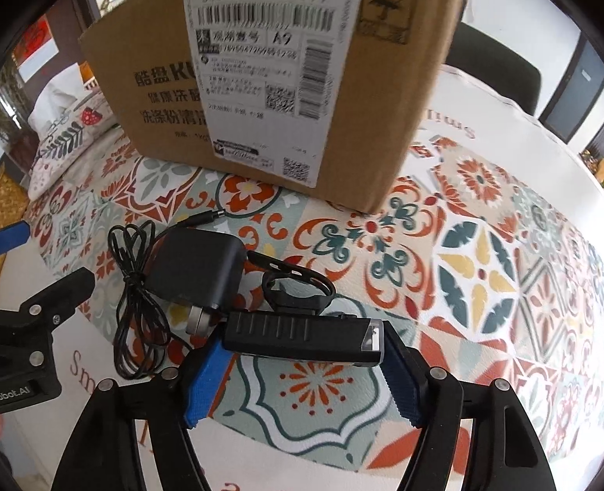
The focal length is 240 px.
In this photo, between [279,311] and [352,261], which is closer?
[279,311]

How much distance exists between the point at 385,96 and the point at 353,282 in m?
0.103

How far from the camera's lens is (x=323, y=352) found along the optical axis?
9.3cm

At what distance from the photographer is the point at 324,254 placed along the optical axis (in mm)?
149

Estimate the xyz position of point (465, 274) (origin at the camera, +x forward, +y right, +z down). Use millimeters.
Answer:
(141, 116, 18)

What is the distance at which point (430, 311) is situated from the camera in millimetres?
132

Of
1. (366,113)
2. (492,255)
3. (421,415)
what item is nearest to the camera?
(421,415)

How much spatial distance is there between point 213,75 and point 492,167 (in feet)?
0.870

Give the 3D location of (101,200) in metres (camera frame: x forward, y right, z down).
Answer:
(0.182, -0.207, -0.051)

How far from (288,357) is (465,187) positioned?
0.198 meters

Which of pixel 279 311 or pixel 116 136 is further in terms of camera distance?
pixel 116 136

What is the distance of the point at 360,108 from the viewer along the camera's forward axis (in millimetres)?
88

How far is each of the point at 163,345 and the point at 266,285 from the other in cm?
7.9

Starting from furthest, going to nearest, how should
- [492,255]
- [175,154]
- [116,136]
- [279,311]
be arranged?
[116,136]
[175,154]
[492,255]
[279,311]

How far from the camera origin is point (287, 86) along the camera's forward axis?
0.297 feet

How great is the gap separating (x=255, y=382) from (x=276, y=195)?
124 mm

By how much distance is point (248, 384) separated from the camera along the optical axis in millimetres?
117

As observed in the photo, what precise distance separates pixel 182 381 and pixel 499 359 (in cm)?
19.2

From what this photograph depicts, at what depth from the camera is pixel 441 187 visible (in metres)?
0.173

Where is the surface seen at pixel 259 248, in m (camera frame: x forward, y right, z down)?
(0.153, -0.027, 0.002)

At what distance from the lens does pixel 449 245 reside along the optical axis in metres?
0.151

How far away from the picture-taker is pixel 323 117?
0.100 m

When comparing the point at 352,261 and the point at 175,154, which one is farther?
the point at 175,154
